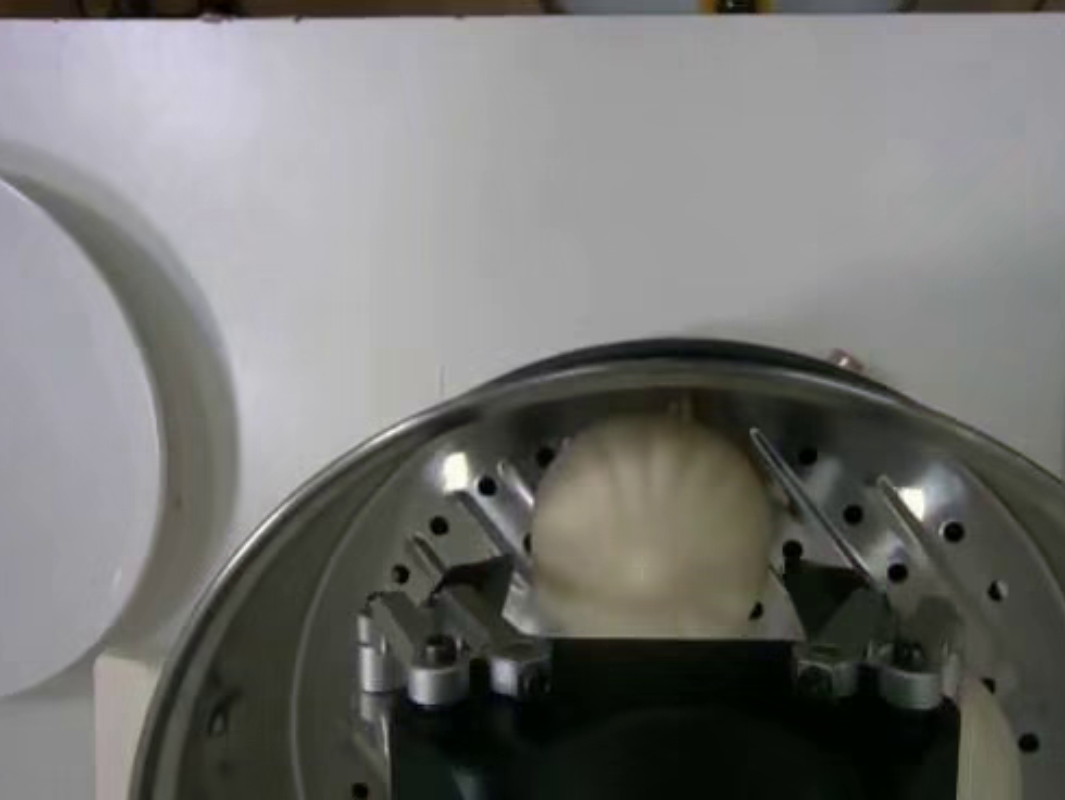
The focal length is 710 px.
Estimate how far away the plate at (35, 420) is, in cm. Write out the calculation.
Physical size ≈ 27.3 cm
Edges: (38, 207), (38, 681)
Size in pixels = 681 - 207 = 474 px
Depth = focal length × physical size / size in pixels = 710 × 27.3 / 474 = 40.9 cm
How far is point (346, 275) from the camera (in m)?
0.389
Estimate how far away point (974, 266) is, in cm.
36.0
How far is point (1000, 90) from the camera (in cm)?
35.0
